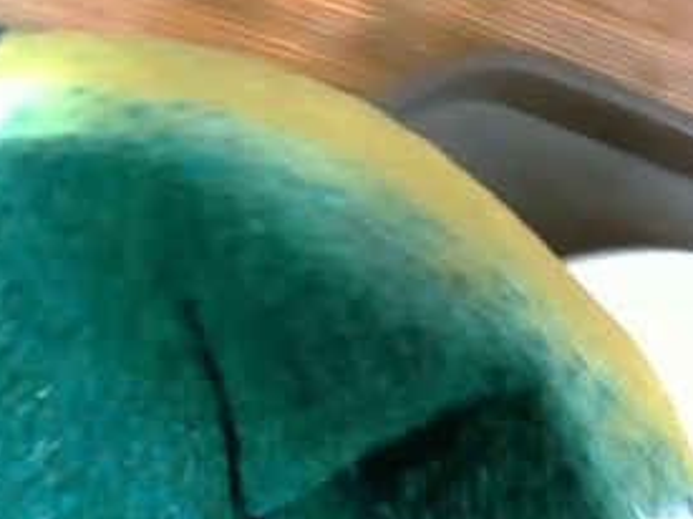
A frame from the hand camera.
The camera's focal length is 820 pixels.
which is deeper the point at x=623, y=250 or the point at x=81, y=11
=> The point at x=623, y=250.
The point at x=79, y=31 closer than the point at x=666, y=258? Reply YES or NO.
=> YES.
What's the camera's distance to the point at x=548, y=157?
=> ~24.7 cm.
